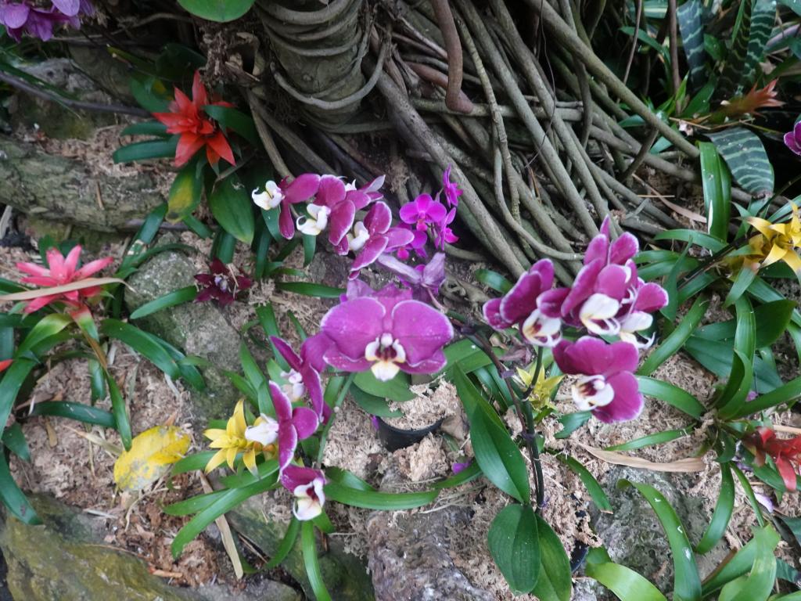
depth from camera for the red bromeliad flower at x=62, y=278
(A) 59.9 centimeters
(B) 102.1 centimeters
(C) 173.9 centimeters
(A) 59.9 centimeters
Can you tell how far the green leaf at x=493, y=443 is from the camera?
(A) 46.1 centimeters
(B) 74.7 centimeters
(A) 46.1 centimeters
